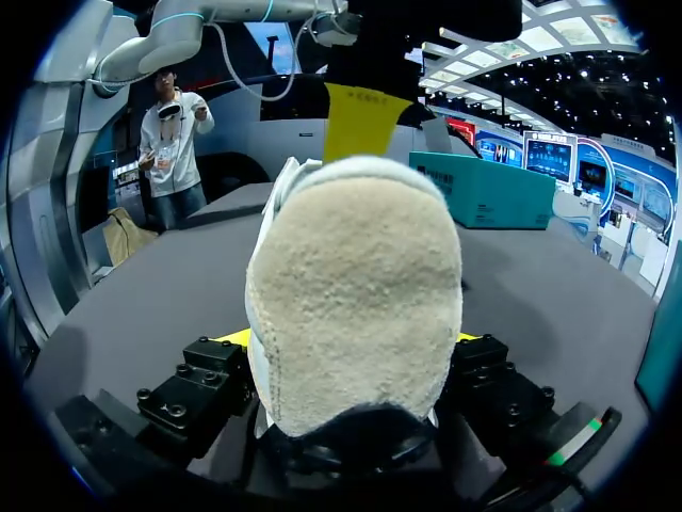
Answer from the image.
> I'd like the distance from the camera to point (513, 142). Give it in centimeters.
It's about 416.4 cm away.
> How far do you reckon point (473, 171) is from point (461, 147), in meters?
~2.762 m
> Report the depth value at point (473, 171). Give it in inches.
Close to 14.2 in.
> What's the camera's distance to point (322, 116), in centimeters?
Maybe 227.8 cm.
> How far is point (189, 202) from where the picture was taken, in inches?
Its depth is about 45.2 in.
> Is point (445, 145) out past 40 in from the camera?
no
